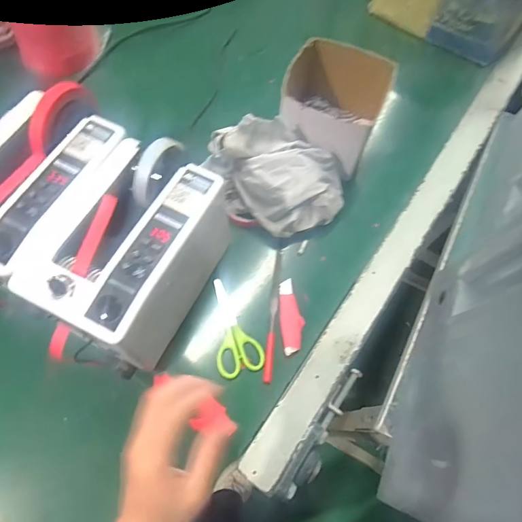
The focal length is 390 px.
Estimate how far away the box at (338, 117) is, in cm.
58.6
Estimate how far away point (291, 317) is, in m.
0.510
